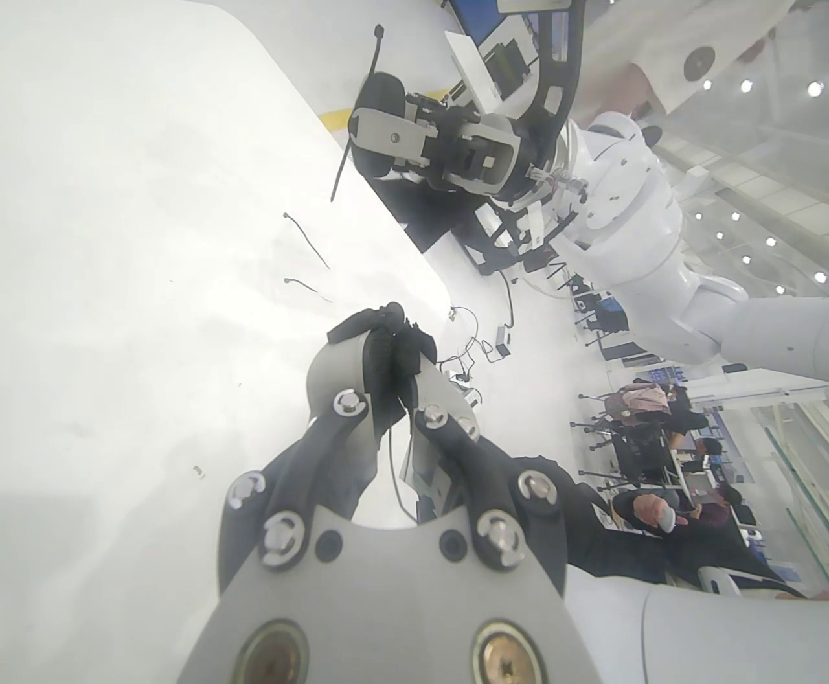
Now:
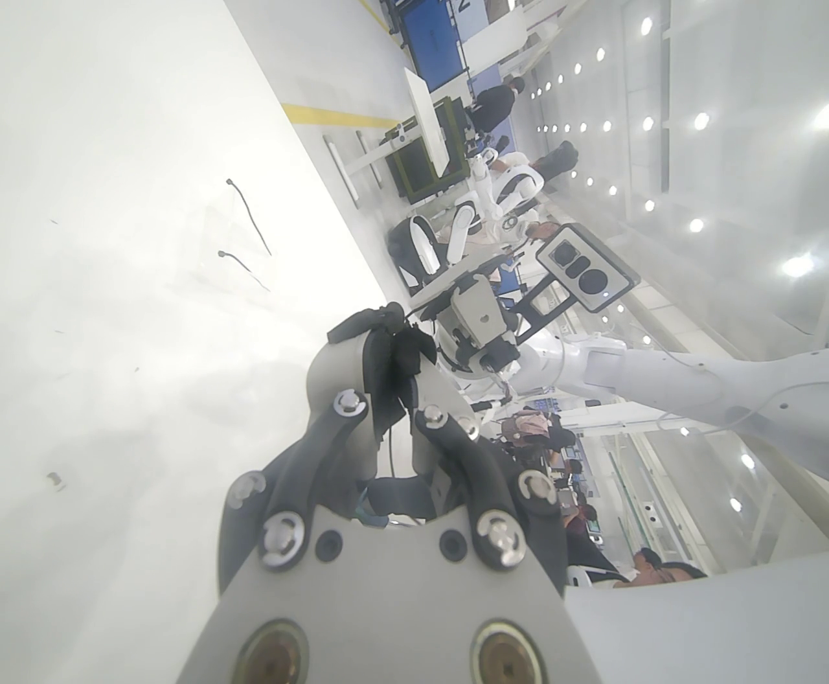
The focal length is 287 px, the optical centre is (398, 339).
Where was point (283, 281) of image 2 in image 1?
[342, 291]
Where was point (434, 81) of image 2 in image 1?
[482, 32]
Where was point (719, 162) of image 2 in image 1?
out of view
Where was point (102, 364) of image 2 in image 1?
[215, 384]
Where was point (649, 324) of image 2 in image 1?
[822, 256]
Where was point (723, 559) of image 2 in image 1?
out of view
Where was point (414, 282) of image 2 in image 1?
[482, 259]
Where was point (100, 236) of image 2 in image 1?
[201, 285]
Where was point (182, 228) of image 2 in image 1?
[256, 264]
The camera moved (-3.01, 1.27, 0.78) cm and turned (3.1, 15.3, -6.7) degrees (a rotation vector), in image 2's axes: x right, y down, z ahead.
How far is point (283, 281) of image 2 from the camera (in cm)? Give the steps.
Match in image 1: (342, 291)
Lens distortion: small
Without the rotation = (342, 291) rotated by (-3.1, -15.3, 6.7) degrees = (263, 292)
Shift in x = 263 - 283 = -20 px
Pixels from centre = 263 - 398 = -135 px
Depth = (focal length · move right - pixels from centre · move ahead) / shift = (287 · (-3.01) - (-135) · 0.78) / (-20) = (-863.87 - (-105.3)) / (-20) = -758.57 / (-20) = 37.9 cm
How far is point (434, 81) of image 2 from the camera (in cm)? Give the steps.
Match in image 1: (482, 32)
Lens distortion: small
Without the rotation = (482, 32) rotated by (-3.1, -15.3, 6.7) degrees = (431, 84)
Shift in x = 431 - 434 = -3 px, too small to triangulate
Depth by eye ≈ 450.7 cm
